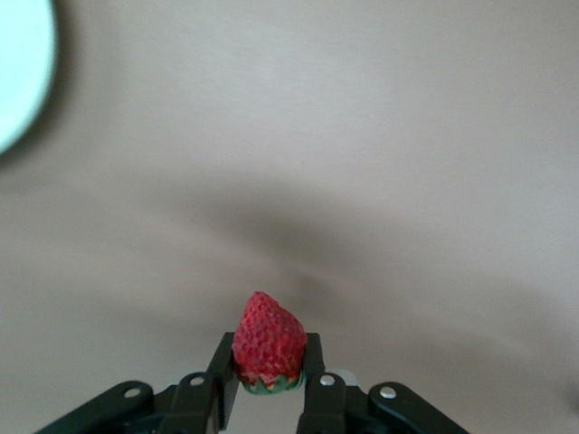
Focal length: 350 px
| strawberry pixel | 269,344 |
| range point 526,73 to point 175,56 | 9.7 in |
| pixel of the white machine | No white machine visible |
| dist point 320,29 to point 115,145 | 6.5 in |
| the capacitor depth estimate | Not found |
